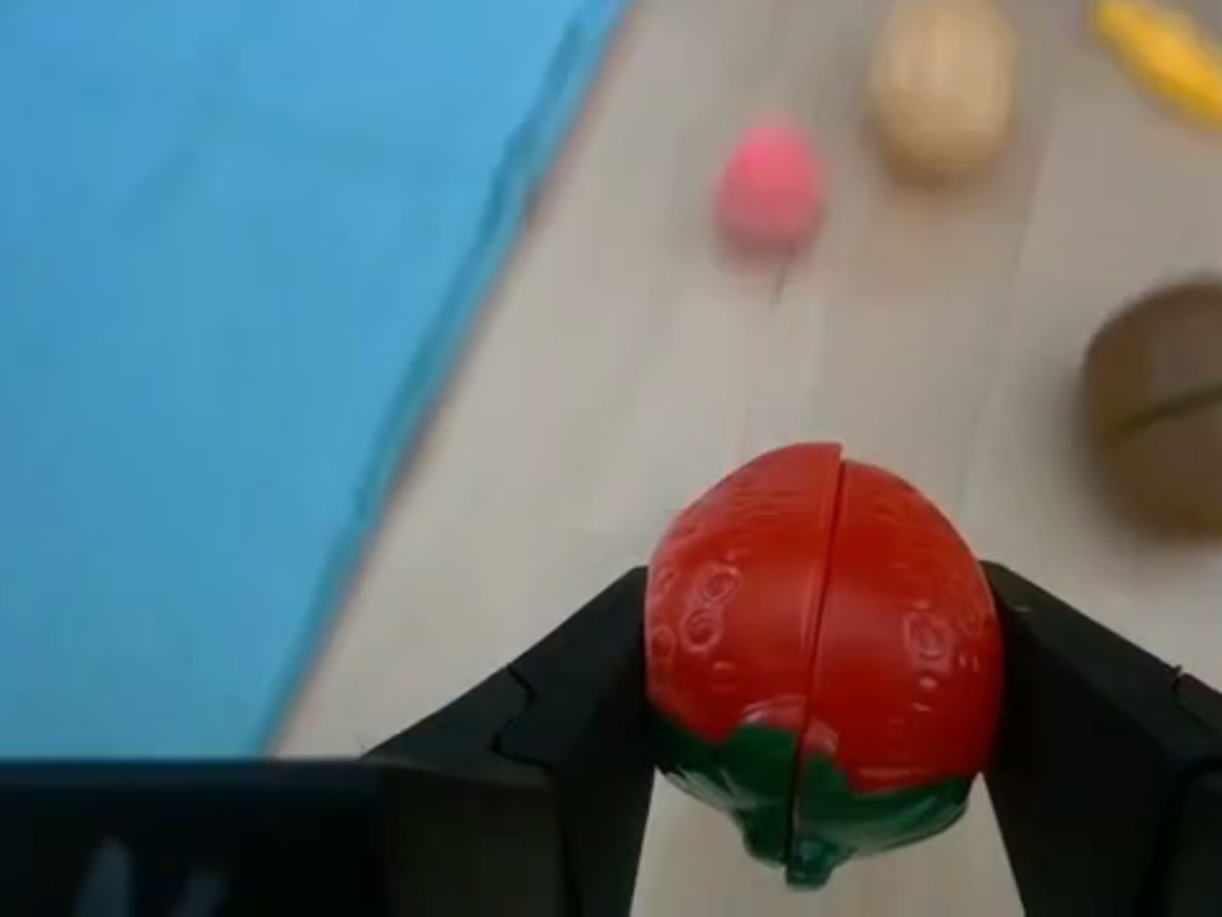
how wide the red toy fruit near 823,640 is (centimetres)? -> 4.1 cm
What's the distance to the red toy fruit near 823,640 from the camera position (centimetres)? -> 7.6 cm
